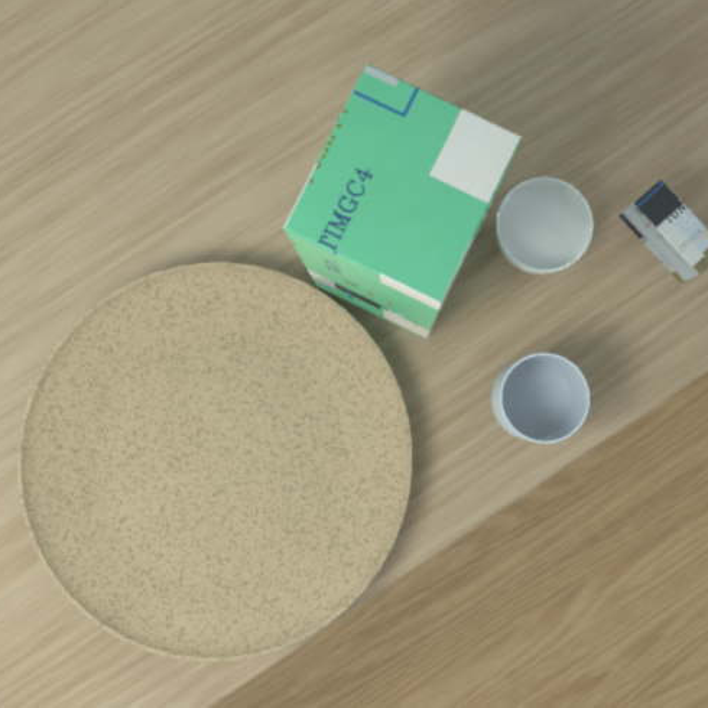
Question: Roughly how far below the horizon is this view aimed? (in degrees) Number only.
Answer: 86

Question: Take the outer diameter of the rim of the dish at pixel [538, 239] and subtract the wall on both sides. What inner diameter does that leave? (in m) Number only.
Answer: 0.062

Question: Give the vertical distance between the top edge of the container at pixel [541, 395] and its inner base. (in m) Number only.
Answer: 0.054

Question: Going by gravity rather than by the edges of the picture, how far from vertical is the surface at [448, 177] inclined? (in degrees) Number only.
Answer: 90

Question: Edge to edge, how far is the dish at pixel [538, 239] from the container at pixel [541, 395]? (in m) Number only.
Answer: 0.057

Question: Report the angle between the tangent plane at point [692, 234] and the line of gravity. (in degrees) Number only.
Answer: 90

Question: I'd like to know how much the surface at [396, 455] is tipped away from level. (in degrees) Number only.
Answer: 35

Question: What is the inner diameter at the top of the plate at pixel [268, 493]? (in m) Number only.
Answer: 0.257

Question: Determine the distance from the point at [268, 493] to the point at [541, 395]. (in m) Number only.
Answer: 0.199

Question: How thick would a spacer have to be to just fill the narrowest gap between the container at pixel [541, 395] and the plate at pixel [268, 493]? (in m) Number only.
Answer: 0.059

